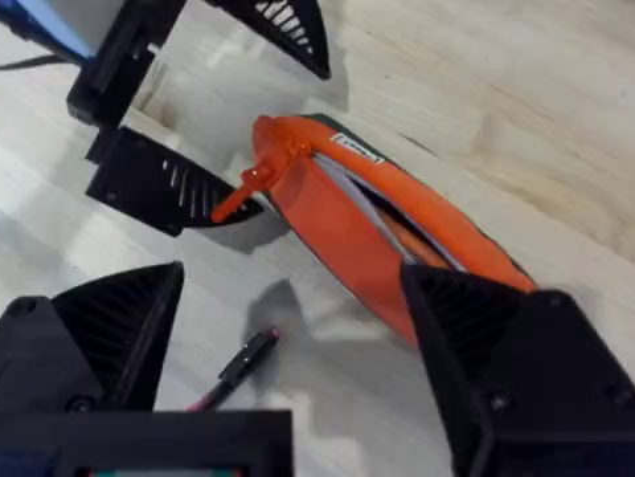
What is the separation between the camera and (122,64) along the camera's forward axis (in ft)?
0.710

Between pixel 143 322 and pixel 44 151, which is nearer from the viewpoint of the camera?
pixel 143 322

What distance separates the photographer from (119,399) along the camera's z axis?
114 millimetres

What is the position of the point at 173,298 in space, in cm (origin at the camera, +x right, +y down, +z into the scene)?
(-5.0, 2.1, 16.5)

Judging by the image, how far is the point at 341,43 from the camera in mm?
386

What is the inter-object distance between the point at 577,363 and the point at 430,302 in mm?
45

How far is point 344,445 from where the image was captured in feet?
1.159

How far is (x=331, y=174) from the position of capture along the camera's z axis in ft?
0.925

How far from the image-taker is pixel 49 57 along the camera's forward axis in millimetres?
412

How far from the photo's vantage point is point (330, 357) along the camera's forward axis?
36.1 cm

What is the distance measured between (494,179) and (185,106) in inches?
9.80

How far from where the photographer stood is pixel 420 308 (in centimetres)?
16.1

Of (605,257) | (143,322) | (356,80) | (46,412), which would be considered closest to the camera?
(46,412)

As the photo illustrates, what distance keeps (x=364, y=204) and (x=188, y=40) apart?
236 mm

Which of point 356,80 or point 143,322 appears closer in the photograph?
point 143,322

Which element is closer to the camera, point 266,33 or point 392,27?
point 266,33

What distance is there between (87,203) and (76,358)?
0.309 m

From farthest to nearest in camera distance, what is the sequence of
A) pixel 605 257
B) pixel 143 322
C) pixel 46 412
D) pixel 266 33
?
1. pixel 605 257
2. pixel 266 33
3. pixel 143 322
4. pixel 46 412

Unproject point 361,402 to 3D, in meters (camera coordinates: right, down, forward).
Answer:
(0.032, 0.118, 0.355)

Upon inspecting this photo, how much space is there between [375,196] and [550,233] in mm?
155

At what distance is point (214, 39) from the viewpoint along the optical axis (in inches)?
15.68

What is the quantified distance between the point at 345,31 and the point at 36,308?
329mm

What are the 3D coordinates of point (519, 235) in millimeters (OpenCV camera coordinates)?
(144, -2, 357)
